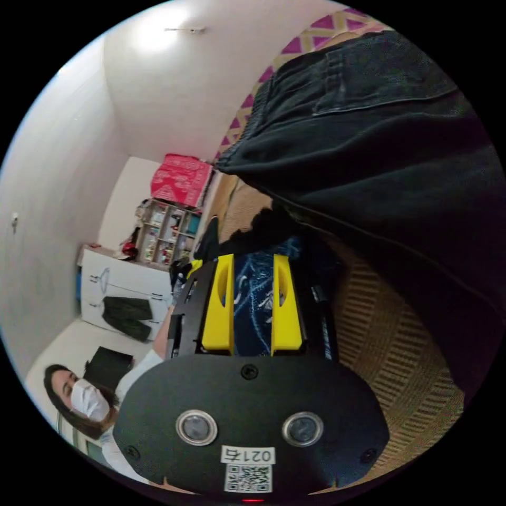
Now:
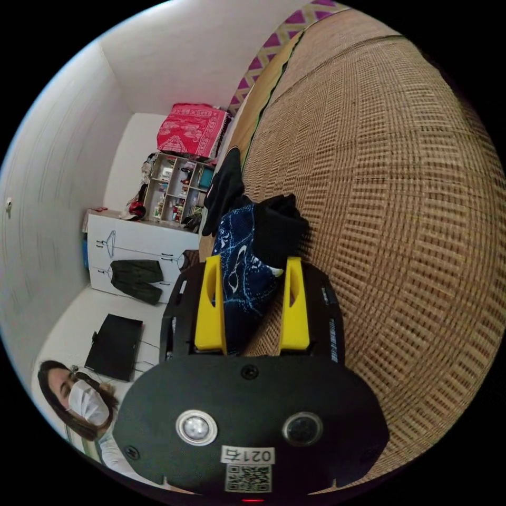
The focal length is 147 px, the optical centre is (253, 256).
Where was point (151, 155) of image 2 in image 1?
[145, 201]
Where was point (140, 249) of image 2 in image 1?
[132, 287]
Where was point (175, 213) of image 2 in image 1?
[164, 256]
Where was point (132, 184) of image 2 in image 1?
[126, 226]
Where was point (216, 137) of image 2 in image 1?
[202, 188]
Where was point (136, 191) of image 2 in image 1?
[129, 233]
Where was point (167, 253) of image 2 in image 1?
[157, 293]
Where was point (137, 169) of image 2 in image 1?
[132, 213]
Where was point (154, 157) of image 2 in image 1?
[147, 203]
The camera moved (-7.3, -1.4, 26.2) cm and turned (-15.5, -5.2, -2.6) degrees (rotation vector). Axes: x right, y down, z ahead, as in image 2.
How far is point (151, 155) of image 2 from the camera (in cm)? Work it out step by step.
Match in image 1: (145, 201)
Lens distortion: too large to triangulate
Estimated depth ≈ 200.5 cm
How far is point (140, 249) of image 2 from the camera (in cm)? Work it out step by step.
Match in image 1: (132, 287)
Lens distortion: too large to triangulate
Estimated depth ≈ 210.1 cm
